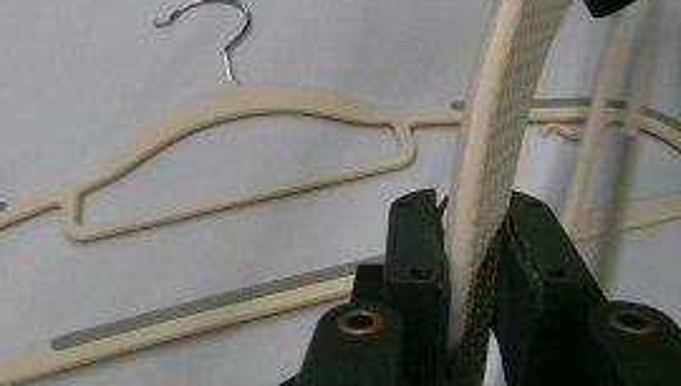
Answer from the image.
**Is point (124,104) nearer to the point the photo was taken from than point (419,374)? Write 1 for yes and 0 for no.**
0

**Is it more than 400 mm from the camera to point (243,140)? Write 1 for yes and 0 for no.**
0

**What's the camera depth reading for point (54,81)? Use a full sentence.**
The camera's distance to point (54,81) comes out to 303 mm.

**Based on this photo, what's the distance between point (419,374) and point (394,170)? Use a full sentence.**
The distance separating point (419,374) and point (394,170) is roughly 173 mm.

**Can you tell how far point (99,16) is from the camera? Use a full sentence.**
From the lens, point (99,16) is about 332 mm away.

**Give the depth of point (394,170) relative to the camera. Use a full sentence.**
The estimated depth of point (394,170) from the camera is 245 mm.

